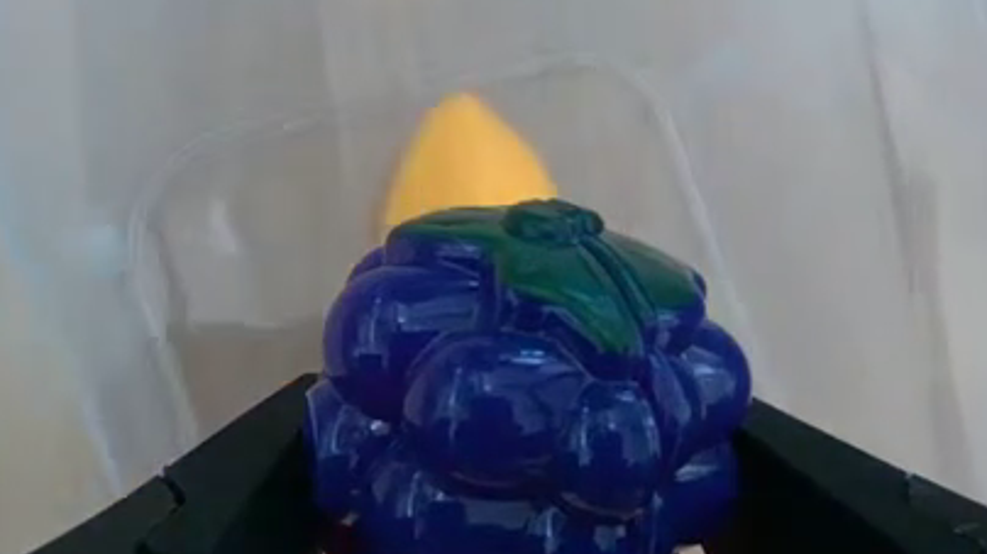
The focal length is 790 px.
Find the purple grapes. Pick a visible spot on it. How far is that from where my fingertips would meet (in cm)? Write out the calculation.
Where the fingertips would meet: at (519, 419), depth ≈ 11.0 cm
Purple grapes: at (519, 442), depth ≈ 7.3 cm
Ahead = object depth - fingertip depth = 7.3 - 11.0 = -3.7 cm
Right of the fingertips ≈ -0.3 cm
Down from the fingertips ≈ -0.4 cm
Straight-line distance = √(ahead² + right² + down²) = √((-3.7)² + (-0.3)² + (-0.4)²) = 3.7 cm
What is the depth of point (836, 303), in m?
0.182
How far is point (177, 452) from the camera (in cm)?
13.9
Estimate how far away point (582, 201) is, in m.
0.166
